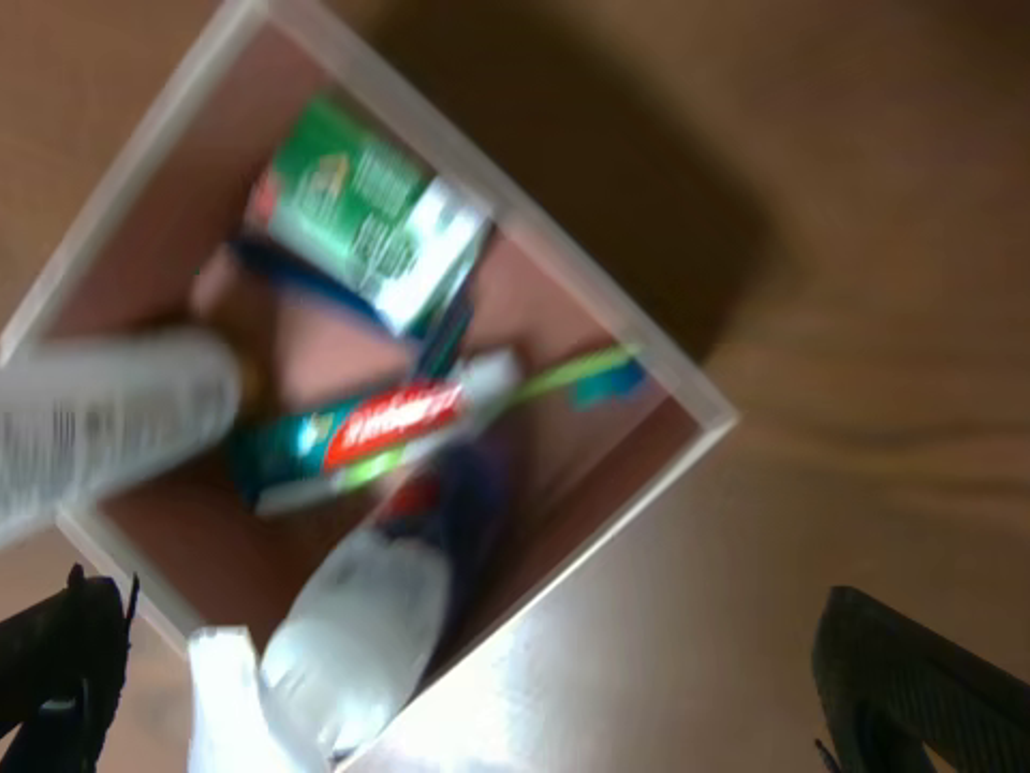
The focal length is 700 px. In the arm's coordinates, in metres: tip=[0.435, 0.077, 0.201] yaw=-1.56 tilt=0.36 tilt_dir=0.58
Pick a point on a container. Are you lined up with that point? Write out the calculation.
Container: at (224, 565)
Spot straight below the gripper: (567, 405)
Offset right in the picture ≈ -0.143 m
Offset up in the picture ≈ -0.070 m
Picture right, in the arm's axes = (cos(yaw), sin(yaw)) = (cos(-1.56), sin(-1.56)) = (0.011, -1.000)
Picture up, in the arm's axes = (-sin(yaw), cos(yaw)) = (1.000, 0.011)
Move = offset right × picture right + offset up × picture up = -0.143 × (0.011, -1.000) + (-0.070) × (1.000, 0.011) = (-0.072, 0.142) m
Target = tip + move = (0.435, 0.077) + (-0.072, 0.142) = (0.363, 0.219) m
Distance to move = √((-0.072)² + 0.142²) = 0.159 m
Lined up (within 0.02 m)? 0.159 ≥ 0.02, so no
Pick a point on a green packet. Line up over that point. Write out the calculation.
Green packet: at (385, 226)
Spot straight below the gripper: (567, 405)
Offset right in the picture ≈ -0.071 m
Offset up in the picture ≈ 0.073 m
Picture right, in the arm's axes = (cos(yaw), sin(yaw)) = (cos(-1.56), sin(-1.56)) = (0.011, -1.000)
Picture up, in the arm's axes = (-sin(yaw), cos(yaw)) = (1.000, 0.011)
Move = offset right × picture right + offset up × picture up = -0.071 × (0.011, -1.000) + 0.073 × (1.000, 0.011) = (0.072, 0.072) m
Target = tip + move = (0.435, 0.077) + (0.072, 0.072) = (0.507, 0.149) m
Distance to move = √(0.072² + 0.072²) = 0.102 m
Lined up to begin with (within 0.02 m)? 0.102 ≥ 0.02, so no
